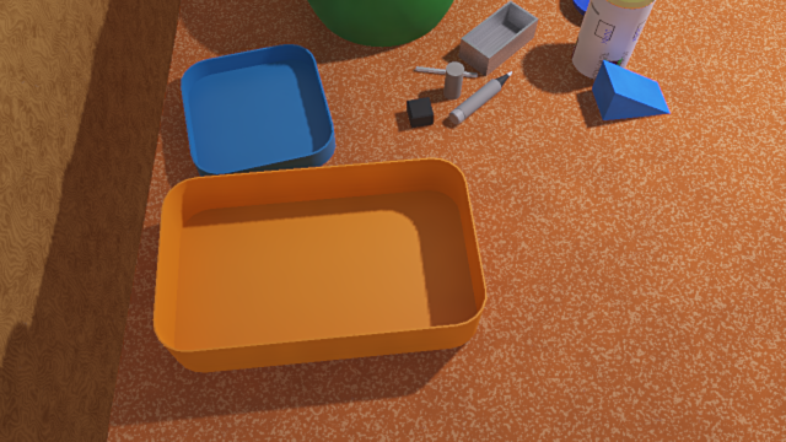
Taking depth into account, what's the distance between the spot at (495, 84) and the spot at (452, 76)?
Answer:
About 5.9cm.
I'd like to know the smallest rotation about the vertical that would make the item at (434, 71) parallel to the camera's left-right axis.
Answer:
About 8 degrees.
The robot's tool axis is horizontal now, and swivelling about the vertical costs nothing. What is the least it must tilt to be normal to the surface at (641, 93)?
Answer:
About 59 degrees.
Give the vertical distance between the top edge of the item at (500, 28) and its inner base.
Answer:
About 2.9cm.
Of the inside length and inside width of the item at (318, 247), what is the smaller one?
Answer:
About 17.8cm.
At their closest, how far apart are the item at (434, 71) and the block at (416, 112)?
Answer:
About 5.1cm.
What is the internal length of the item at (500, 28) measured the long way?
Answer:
About 8.6cm.
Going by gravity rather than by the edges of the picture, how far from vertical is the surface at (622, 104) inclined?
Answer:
About 0 degrees.
